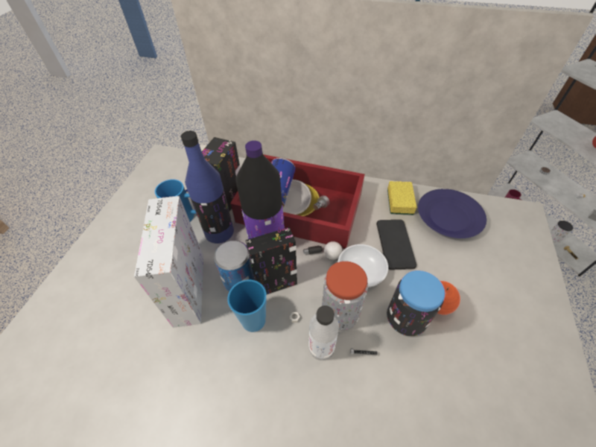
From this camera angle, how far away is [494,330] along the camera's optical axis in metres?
0.707

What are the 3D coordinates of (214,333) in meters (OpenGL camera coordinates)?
(-0.174, -0.230, -0.713)

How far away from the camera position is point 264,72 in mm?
1201

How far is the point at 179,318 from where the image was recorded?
69.3 centimetres

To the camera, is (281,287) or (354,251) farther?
(354,251)

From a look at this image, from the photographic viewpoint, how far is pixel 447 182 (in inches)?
54.15

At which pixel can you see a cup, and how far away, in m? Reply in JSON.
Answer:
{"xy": [248, 302], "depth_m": 0.718}

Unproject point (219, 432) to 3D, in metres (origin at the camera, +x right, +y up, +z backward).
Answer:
(-0.139, -0.368, -0.599)

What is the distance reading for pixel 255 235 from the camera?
0.752 meters

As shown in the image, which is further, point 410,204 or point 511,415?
point 410,204

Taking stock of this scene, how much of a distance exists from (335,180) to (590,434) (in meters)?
0.720

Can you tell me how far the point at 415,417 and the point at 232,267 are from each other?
43.7 cm

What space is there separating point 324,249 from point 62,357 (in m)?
0.592

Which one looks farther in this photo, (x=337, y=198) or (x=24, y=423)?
(x=337, y=198)

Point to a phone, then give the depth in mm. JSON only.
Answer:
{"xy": [395, 244], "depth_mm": 839}

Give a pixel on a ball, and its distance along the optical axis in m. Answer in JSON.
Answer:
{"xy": [332, 250], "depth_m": 0.793}

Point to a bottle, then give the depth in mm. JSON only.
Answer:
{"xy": [323, 333], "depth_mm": 580}

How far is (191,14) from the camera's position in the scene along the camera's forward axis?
1108 millimetres

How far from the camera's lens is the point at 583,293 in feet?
5.514

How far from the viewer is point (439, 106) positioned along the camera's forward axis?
1.142m

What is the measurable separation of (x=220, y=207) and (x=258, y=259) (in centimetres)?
19.0
